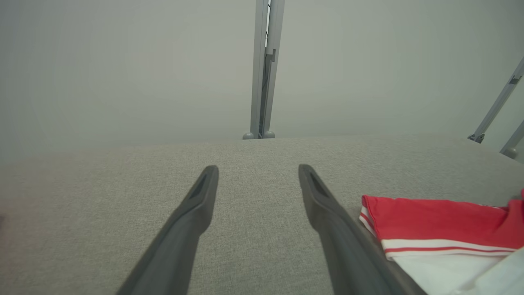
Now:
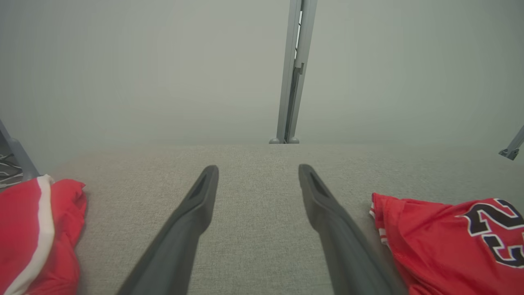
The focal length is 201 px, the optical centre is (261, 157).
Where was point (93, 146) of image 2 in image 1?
[37, 150]
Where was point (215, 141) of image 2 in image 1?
[183, 138]
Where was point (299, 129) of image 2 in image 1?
[273, 121]
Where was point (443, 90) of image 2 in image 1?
[416, 78]
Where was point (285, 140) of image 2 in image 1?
[260, 134]
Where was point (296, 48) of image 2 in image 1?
[267, 32]
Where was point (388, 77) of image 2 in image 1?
[363, 65]
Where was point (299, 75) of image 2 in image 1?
[271, 63]
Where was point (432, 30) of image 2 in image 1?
[407, 15]
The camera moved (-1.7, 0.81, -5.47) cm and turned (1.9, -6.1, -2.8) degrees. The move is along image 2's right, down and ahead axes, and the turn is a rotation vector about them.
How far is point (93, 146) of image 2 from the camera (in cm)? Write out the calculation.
Match in image 1: (37, 150)
Lens distortion: too large to triangulate
Depth: about 73.4 cm
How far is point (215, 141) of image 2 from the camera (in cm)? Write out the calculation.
Match in image 1: (183, 138)
Lens distortion: small
Without the rotation = (183, 138) rotated by (-1.9, 6.1, 2.8) degrees = (208, 142)
Parallax in x = 208 - 215 = -7 px, too small to triangulate
Depth: about 76.2 cm
